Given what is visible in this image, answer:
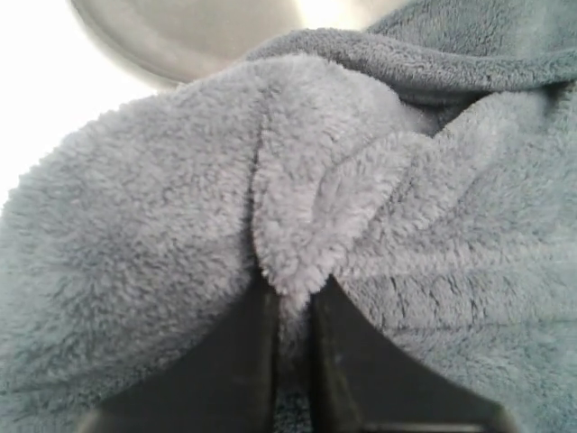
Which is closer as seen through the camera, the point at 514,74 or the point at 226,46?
the point at 514,74

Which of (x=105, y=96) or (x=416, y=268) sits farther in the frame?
(x=105, y=96)

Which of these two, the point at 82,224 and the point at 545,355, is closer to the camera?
the point at 82,224

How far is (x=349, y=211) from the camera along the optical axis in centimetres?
11.6

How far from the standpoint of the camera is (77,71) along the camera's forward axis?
10.85 inches

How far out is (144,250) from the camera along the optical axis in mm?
111

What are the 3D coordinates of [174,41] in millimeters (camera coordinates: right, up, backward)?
(-69, 95, -273)

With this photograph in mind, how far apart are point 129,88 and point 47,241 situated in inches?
7.08

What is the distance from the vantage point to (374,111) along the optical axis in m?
0.14

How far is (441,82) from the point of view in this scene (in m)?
0.19

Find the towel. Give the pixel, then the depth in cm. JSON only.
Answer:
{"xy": [297, 207], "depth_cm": 11.4}

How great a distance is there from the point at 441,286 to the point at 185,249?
71 mm

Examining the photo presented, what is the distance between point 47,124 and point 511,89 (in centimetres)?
25.2

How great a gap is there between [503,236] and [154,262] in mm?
102

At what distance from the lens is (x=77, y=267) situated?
11.0 cm

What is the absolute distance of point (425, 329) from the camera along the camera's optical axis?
12.3 centimetres

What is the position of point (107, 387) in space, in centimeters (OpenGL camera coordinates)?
(-4.4, -4.6, -10.8)

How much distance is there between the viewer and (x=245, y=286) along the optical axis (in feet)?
0.36
